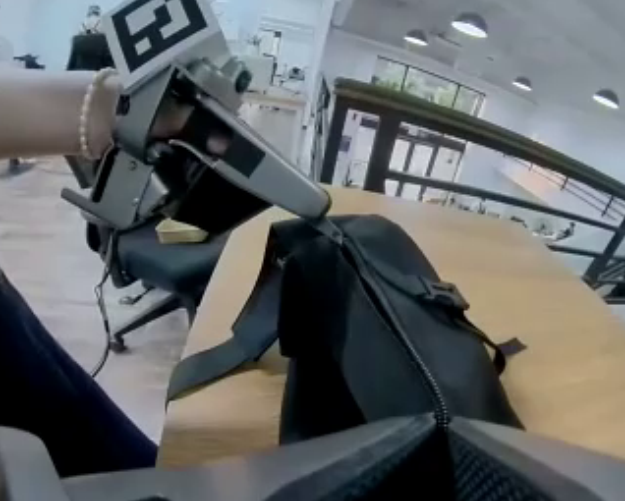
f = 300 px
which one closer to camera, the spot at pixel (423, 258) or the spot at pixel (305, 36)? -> The spot at pixel (423, 258)
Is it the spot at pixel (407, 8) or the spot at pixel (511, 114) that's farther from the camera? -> The spot at pixel (511, 114)
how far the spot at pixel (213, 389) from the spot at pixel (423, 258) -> ~0.24 meters
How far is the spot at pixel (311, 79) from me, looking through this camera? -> ~4.77 meters
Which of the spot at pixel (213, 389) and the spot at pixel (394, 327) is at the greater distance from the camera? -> The spot at pixel (213, 389)
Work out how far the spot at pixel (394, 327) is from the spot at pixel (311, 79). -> ~5.39 meters
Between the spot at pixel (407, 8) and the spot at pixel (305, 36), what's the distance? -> ~1.82 meters
